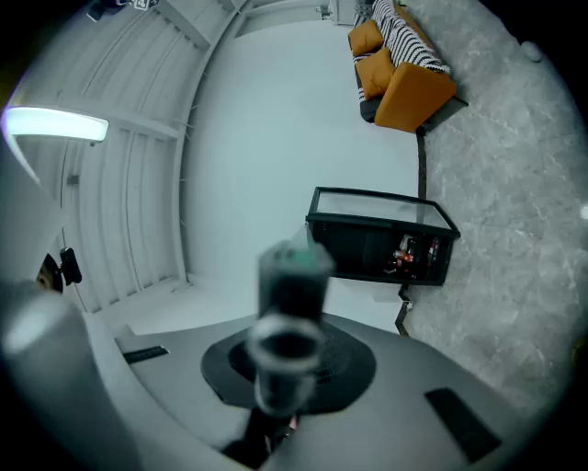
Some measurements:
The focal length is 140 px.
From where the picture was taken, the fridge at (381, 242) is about 102.0cm away.
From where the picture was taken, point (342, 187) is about 109.9cm away.
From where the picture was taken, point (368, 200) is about 105.1cm away.
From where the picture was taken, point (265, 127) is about 113.1cm away.
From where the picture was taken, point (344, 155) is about 104.7cm away.
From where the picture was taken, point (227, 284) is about 150.2cm away.
